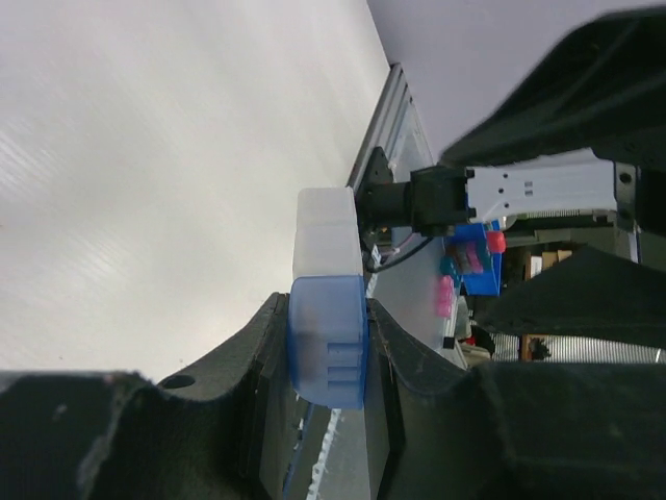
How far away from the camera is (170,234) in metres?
0.298

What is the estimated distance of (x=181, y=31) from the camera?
0.311m

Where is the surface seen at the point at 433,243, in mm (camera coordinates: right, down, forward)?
(213, -19, 877)

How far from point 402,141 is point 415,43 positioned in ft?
0.540

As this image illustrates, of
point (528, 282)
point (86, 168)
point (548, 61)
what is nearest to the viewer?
point (548, 61)

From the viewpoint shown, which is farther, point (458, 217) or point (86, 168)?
point (458, 217)

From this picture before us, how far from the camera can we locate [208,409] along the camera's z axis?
44mm

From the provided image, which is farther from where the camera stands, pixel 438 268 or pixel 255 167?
pixel 438 268

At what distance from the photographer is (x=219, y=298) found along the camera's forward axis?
338mm

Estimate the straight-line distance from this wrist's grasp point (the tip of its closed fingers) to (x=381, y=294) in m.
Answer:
0.486

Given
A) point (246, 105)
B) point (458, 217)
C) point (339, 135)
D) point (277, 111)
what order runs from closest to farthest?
1. point (246, 105)
2. point (277, 111)
3. point (458, 217)
4. point (339, 135)

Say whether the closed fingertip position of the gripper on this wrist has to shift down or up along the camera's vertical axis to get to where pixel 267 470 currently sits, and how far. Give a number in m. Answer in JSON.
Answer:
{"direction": "down", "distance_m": 0.025}

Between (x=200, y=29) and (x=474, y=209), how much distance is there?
33.8cm

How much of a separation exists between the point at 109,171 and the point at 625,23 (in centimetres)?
27.3

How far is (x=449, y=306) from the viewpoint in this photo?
89.1 cm

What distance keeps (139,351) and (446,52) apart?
0.671m

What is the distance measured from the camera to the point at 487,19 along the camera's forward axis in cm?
63.4

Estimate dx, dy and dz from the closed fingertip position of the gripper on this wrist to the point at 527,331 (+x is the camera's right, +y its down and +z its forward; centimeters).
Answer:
(8.9, 1.7, 3.1)

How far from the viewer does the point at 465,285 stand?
111.2 cm

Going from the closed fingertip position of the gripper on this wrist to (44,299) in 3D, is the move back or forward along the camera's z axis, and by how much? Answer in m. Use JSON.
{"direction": "forward", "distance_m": 0.074}

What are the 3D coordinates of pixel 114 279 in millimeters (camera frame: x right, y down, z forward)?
(-140, 18, 260)

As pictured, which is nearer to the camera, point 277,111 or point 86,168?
point 86,168

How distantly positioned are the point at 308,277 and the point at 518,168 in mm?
410

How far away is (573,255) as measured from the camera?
20.5 cm

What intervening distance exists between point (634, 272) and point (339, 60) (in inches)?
17.88

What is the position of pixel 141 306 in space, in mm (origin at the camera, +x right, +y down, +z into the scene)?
(-131, 37, 276)

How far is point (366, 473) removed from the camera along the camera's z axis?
1.858 feet
